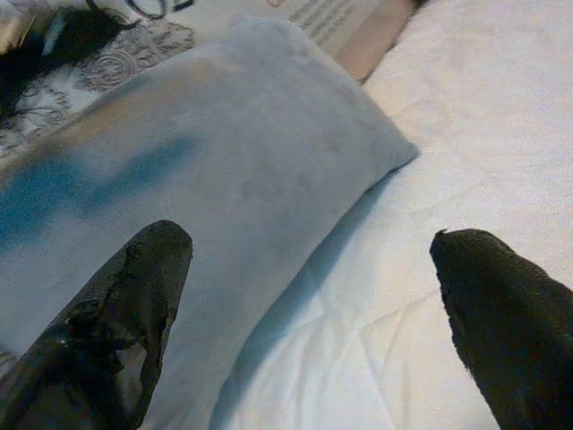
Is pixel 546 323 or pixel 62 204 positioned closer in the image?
pixel 546 323

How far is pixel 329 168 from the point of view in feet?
1.056

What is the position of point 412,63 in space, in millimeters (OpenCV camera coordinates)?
(220, -265, 642)

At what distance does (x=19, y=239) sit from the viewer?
221mm

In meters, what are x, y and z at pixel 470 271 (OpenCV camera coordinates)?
(0.042, 0.014, 0.084)

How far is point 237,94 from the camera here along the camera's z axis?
290 mm

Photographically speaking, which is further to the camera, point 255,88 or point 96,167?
point 255,88

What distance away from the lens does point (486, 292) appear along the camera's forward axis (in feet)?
0.252

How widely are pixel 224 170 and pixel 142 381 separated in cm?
20.9

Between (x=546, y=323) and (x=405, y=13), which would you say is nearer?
(x=546, y=323)

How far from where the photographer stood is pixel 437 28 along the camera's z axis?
0.733 metres

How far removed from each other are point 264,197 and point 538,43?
0.486m

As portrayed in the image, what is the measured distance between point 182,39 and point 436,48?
1.491ft

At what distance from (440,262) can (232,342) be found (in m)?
0.203

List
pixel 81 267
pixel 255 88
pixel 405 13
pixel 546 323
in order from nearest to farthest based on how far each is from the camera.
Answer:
pixel 546 323
pixel 81 267
pixel 255 88
pixel 405 13

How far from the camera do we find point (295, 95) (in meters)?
0.315

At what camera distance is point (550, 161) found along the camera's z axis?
327mm

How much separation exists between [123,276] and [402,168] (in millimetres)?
388

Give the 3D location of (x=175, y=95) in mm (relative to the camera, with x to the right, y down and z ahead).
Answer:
(-83, -87, 270)

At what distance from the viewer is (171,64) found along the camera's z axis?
284 millimetres

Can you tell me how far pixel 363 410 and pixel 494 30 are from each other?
0.640 meters

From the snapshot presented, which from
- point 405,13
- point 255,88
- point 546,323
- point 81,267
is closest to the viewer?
point 546,323

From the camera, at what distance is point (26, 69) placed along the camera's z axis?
32.1cm
